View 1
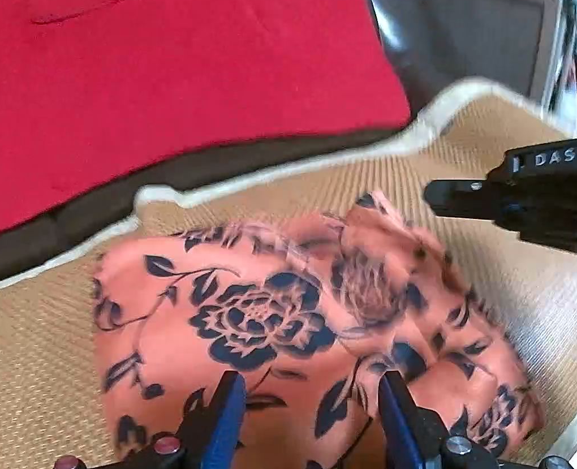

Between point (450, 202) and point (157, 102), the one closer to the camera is point (450, 202).
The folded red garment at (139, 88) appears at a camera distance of 0.455 m.
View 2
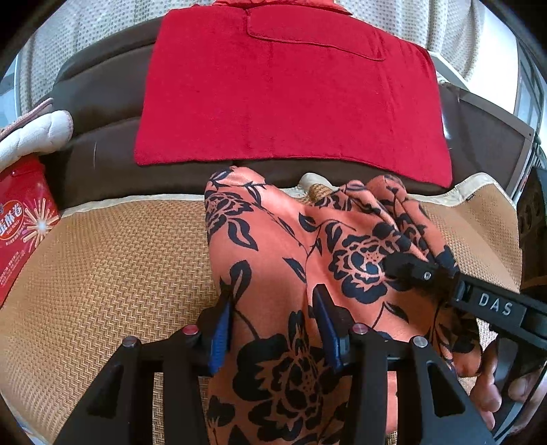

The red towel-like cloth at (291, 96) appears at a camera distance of 0.375 m.
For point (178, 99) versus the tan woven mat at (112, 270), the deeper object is point (178, 99).
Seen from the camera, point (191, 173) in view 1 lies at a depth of 0.497 m.
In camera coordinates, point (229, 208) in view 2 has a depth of 0.163 m.
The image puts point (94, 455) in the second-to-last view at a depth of 0.186 m.
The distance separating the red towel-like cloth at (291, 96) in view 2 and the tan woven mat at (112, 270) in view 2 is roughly 0.454 m.
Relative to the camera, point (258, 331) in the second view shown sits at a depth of 0.091 m.
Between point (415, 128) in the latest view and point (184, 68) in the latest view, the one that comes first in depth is point (184, 68) in the latest view.
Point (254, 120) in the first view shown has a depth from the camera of 0.522 m.
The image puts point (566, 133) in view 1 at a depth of 0.462 m.
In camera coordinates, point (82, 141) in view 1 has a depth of 0.427 m.
